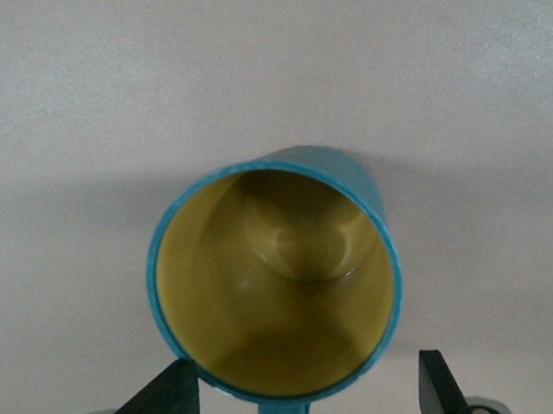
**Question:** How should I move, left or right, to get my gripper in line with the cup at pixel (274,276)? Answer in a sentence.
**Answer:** The lateral correction needed for the cup at pixel (274,276) is to the left.

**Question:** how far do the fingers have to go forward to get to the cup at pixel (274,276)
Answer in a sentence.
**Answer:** The cup at pixel (274,276) lies ahead of the gripper tips, along the gripper axis, by 0.046m.

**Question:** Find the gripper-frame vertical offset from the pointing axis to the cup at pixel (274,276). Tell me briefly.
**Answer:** Move the gripper 0.021m up.

